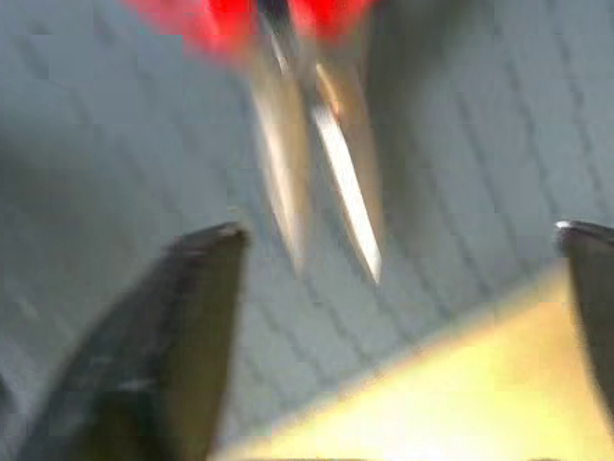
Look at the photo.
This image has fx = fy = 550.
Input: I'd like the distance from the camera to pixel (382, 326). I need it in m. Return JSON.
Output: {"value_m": 0.298}
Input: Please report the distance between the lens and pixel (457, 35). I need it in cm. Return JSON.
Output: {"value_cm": 20.2}
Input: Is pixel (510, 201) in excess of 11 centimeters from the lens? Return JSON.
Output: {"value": true}
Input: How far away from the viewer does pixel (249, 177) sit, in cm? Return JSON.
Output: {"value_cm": 22.6}
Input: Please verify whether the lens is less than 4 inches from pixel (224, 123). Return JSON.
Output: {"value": false}
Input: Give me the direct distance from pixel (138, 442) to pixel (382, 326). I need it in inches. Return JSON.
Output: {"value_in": 9.3}
